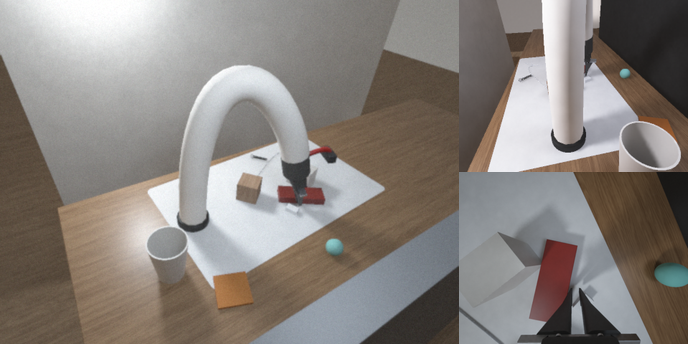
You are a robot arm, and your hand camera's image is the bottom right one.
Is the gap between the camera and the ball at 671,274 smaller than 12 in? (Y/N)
Y
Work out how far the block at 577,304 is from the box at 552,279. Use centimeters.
about 6.4 cm
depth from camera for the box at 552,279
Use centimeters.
about 14.2 cm
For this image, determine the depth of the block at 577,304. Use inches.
about 5.9 in
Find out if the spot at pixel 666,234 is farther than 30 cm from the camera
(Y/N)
N
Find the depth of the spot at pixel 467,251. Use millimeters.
about 162 mm
